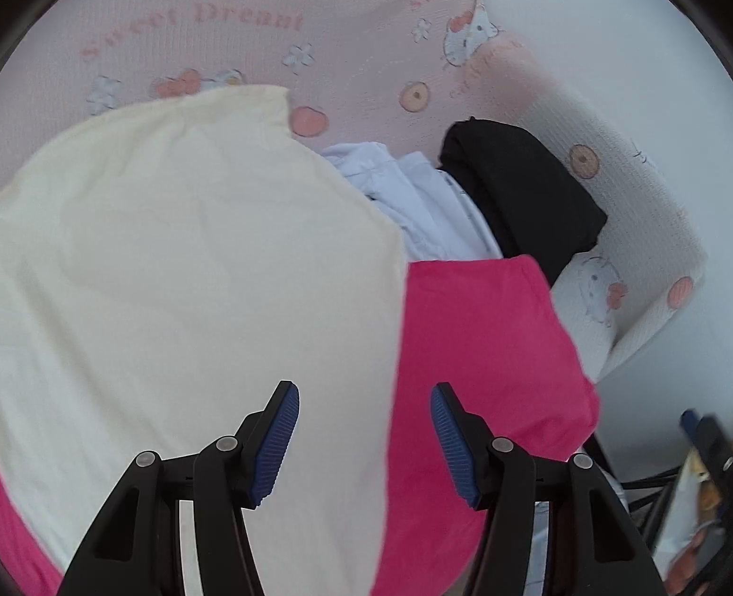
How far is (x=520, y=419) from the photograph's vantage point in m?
0.181

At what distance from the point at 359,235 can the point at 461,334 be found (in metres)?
0.120

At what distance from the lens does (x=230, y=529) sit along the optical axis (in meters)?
0.042

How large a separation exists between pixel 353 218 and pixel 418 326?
118 mm

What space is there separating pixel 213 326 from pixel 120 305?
3.75 inches

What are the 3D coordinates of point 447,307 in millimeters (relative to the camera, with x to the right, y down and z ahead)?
(61, 7, 214)

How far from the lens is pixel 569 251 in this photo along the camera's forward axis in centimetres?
27.3

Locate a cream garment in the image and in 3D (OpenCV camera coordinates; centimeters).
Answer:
(178, 281), at (-16.0, -1.5, 21.1)

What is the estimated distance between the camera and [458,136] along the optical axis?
0.297m

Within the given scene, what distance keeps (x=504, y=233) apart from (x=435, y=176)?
9.8 cm

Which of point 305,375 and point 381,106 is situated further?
point 381,106

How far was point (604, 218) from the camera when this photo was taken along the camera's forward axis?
281 mm

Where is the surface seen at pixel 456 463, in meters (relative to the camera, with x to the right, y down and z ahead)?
(0.028, 0.050, 0.076)

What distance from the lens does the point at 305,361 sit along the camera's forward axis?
19.9 centimetres

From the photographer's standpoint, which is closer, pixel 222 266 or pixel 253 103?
pixel 222 266

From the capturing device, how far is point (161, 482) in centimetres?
5.2

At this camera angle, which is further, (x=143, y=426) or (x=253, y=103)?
(x=253, y=103)

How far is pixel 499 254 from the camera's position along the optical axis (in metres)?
0.268
